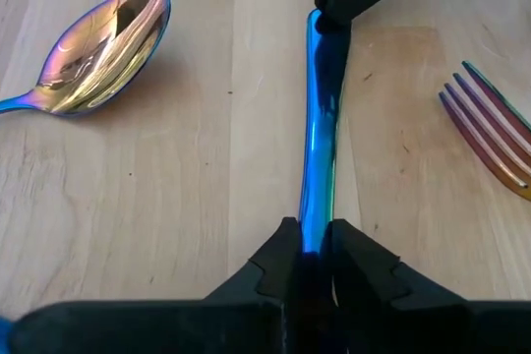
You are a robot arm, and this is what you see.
Q: After mirroring the image left-to-right, would the spoon at x=102, y=54 sit to the left or right of the fork at x=509, y=147?
A: right
Q: If paint floods the photo upward from the bottom, does the fork at x=509, y=147 stay clear of it longer than the spoon at x=102, y=54?
A: no
Q: When swapping the fork at x=509, y=147 and the spoon at x=102, y=54, which object travels toward the right of the frame: the fork at x=509, y=147 or the spoon at x=102, y=54?
A: the spoon
